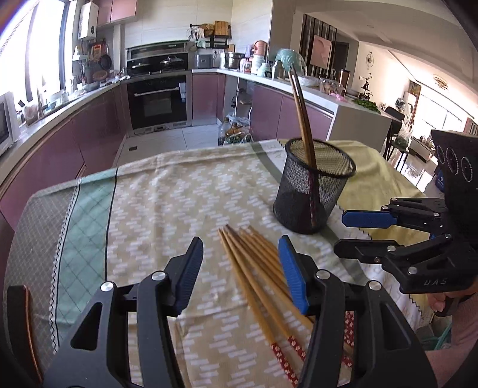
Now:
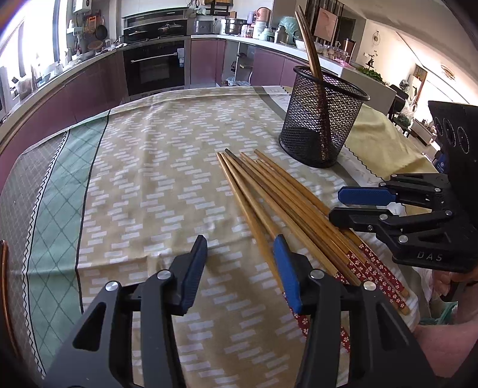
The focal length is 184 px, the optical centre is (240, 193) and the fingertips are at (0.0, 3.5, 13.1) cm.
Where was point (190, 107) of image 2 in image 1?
[192, 172]
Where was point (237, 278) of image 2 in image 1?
[235, 335]
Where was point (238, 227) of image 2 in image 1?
[236, 297]
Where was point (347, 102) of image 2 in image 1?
[335, 182]
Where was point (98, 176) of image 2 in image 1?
[115, 244]
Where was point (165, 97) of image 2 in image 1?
[169, 159]
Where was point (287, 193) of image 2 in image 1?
[276, 264]
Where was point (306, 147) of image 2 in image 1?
[296, 219]
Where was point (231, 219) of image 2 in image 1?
[231, 290]
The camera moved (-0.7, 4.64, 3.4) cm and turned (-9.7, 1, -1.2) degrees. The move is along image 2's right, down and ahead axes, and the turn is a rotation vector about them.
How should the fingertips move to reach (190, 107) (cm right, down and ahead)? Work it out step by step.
Same point in image 1: (192, 172)
Lens distortion: too large to triangulate
Depth ≈ 25.8 cm
Right of the camera ≈ -7.8 cm
Down from the camera ≈ -13.4 cm
Offset = (right, down, depth) - fingertips = (-7.8, -13.4, 25.8) - (0.0, 3.5, 13.1) = (-7.8, -16.9, 12.7) cm
Between the fingers? no
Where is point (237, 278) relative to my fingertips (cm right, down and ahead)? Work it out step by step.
Same point in image 1: (235, 335)
Lens distortion: too large to triangulate
Depth ≈ 11.4 cm
Right of the camera ≈ -0.2 cm
Down from the camera ≈ 5.7 cm
Offset = (right, down, depth) - fingertips = (-0.2, 5.7, 11.4) - (0.0, 3.5, 13.1) = (-0.2, 2.2, -1.7) cm
Between the fingers? maybe
